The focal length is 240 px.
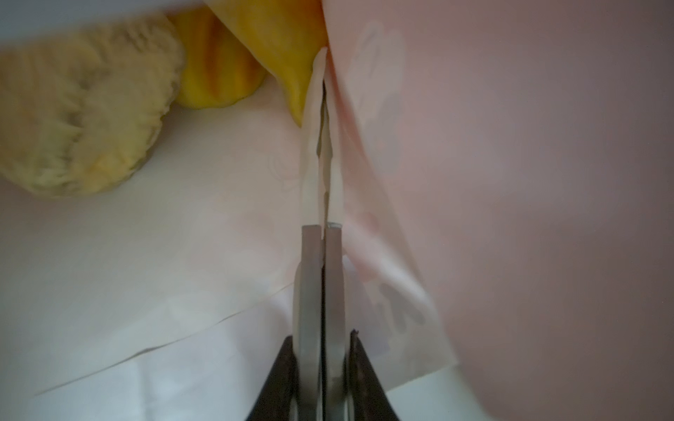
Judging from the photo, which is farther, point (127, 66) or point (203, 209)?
point (203, 209)

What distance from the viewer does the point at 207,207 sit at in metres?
0.156

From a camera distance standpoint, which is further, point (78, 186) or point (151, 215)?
point (151, 215)

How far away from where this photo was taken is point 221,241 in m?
0.151

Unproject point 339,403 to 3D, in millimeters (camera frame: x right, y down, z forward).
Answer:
(5, 54, 71)

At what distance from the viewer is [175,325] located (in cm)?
13.5

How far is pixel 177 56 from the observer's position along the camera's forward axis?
0.122 m

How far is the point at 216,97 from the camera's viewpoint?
0.496 feet

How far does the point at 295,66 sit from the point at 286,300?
12.6 centimetres

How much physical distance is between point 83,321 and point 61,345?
0.014 meters

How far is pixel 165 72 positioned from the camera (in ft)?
0.399

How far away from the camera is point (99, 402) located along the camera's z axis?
0.393ft

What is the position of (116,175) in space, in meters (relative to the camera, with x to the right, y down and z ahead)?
(-0.119, -0.020, 0.136)

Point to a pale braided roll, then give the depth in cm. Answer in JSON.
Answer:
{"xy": [83, 120], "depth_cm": 10.9}

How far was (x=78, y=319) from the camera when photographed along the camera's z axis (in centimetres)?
13.2

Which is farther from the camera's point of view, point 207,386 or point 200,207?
point 200,207

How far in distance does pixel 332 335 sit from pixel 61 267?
0.556 feet

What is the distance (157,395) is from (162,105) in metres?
0.145
